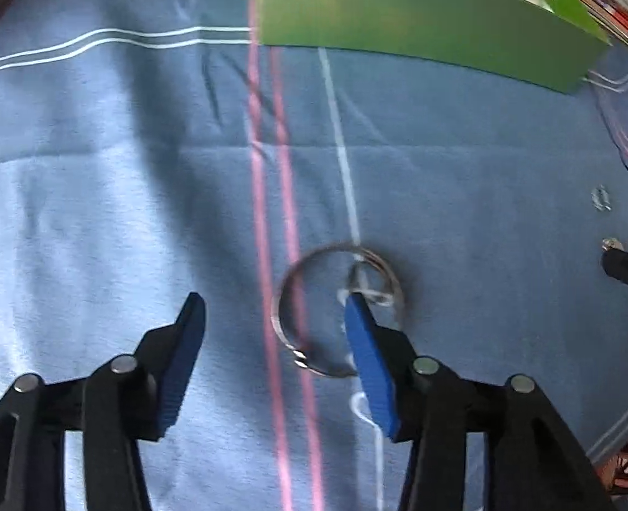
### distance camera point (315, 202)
168 mm

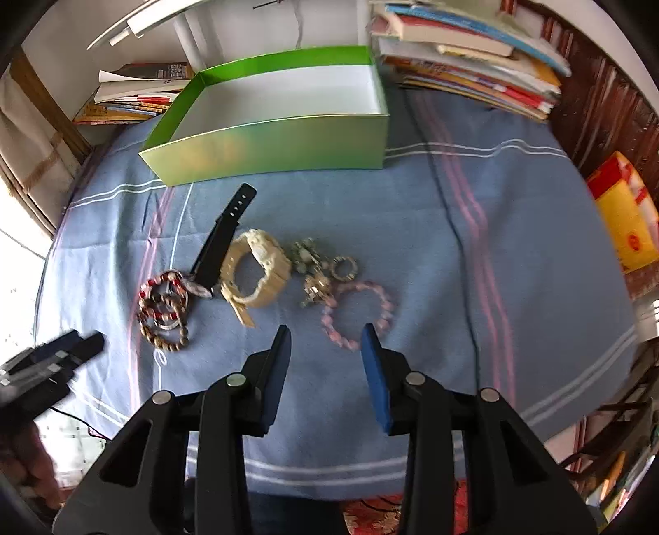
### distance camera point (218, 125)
314 mm

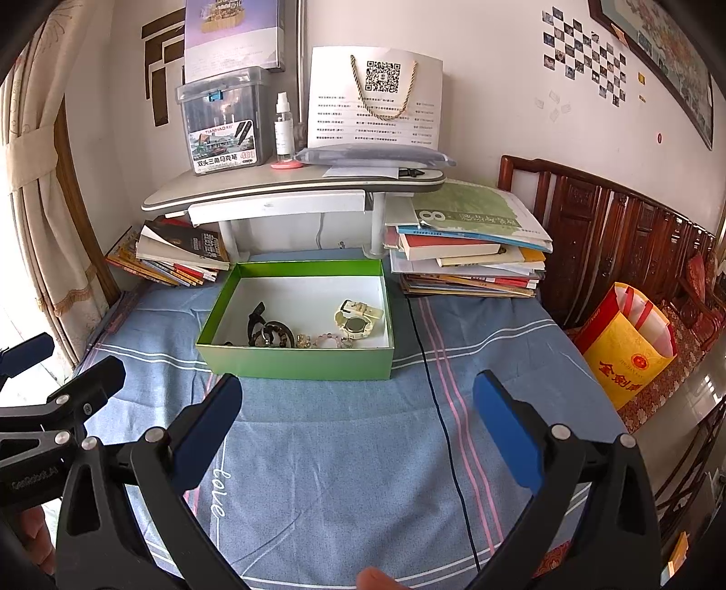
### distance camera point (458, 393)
368 mm

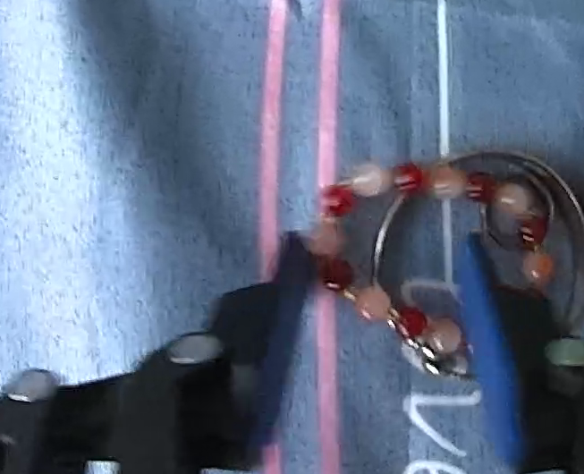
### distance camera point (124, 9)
133 mm

